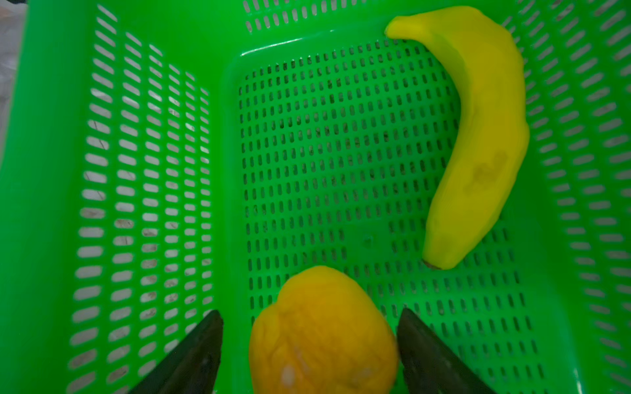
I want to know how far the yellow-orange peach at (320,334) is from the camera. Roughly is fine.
About 8 centimetres.
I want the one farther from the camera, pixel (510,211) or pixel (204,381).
Pixel (510,211).
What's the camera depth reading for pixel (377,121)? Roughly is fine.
About 15 centimetres.
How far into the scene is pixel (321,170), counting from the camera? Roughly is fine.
About 16 centimetres.
